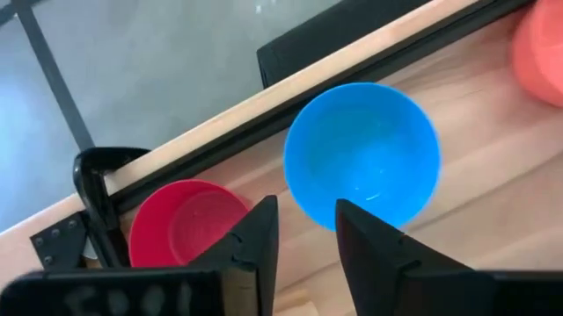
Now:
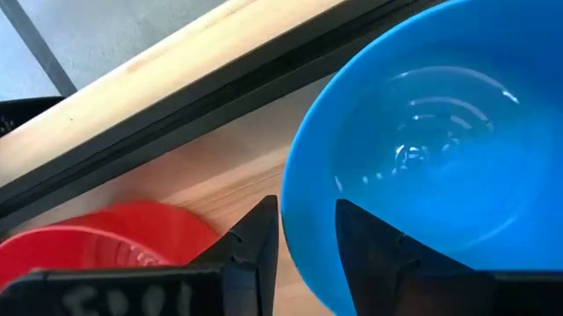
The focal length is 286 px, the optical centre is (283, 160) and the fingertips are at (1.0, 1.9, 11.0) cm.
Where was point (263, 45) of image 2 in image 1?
[268, 110]
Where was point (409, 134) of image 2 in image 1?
[340, 146]
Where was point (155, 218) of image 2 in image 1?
[219, 196]
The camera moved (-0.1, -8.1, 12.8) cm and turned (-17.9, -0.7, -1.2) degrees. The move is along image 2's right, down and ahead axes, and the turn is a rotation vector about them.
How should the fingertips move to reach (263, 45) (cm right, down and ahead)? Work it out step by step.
In image 1: (268, 110)
Lens distortion: small
Corrected for the turn = (268, 110) rotated by (17.9, 0.7, 1.2) degrees = (272, 9)
Disparity in y = 9 - 45 = -36 px
Pixels from centre = 9 - 160 = -151 px
Depth = (focal length · move down - pixels from centre · move ahead) / disparity = (286 · (-8.1) - (-151) · 12.8) / (-36) = (-2316.6 - (-1932.8)) / (-36) = -383.8 / (-36) = 10.7 cm
Right of the camera = (x - centre x) · depth / focal length = (263 - 283) · 10.7 / 286 = -0.7 cm
Down from the camera = (y - centre y) · depth / focal length = (45 - 160) · 10.7 / 286 = -4.3 cm
Offset = (right, down, depth) - fingertips = (-0.7, -4.3, 10.7) - (1.0, 1.9, 11.0) = (-1.7, -6.2, -0.3) cm
If I closed now, would that point be between the fingertips? no
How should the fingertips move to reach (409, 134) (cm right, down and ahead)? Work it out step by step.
In image 1: (340, 146)
Lens distortion: small
Corrected for the turn = (340, 146) rotated by (17.9, 0.7, 1.2) degrees = (349, 53)
Disparity in y = 53 - 134 = -81 px
Pixels from centre = 53 - 160 = -107 px
Depth = (focal length · move down - pixels from centre · move ahead) / disparity = (286 · (-8.1) - (-107) · 12.8) / (-81) = (-2316.6 - (-1369.6)) / (-81) = -947 / (-81) = 11.7 cm
Right of the camera = (x - centre x) · depth / focal length = (409 - 283) · 11.7 / 286 = 5.2 cm
Down from the camera = (y - centre y) · depth / focal length = (134 - 160) · 11.7 / 286 = -1.1 cm
Offset = (right, down, depth) - fingertips = (5.2, -1.1, 11.7) - (1.0, 1.9, 11.0) = (4.2, -3.0, 0.7) cm
If I closed now, would that point be between the fingertips? no
